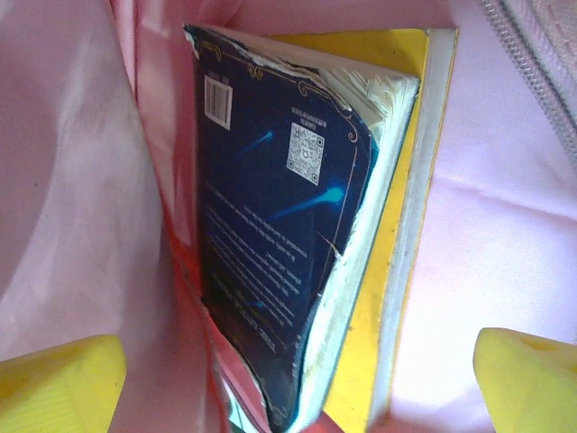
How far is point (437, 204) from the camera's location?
174mm

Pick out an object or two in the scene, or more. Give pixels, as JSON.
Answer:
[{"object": "books", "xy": [271, 244]}]

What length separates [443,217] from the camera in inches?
6.87

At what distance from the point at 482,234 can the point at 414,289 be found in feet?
0.162

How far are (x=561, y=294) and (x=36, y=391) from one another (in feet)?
0.589

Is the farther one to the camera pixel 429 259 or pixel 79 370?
pixel 429 259

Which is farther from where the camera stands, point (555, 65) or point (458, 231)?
point (458, 231)

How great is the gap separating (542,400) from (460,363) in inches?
5.25

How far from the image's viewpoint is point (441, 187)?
171 mm

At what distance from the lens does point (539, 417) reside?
0.228 ft

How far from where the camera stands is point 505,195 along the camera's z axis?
152 mm

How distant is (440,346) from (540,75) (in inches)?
5.45

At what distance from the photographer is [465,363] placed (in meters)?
0.185

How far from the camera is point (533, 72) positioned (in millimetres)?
134

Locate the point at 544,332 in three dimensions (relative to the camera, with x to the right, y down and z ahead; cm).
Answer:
(11.2, 4.9, 15.5)

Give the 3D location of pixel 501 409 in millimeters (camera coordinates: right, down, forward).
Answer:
(50, 44, 83)

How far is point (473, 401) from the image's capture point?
0.187m

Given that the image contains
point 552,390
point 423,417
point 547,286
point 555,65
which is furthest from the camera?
point 423,417
